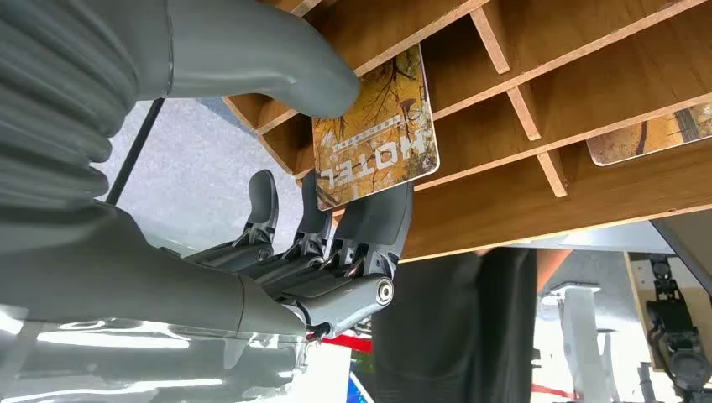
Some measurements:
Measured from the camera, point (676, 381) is 147.6 centimeters away.
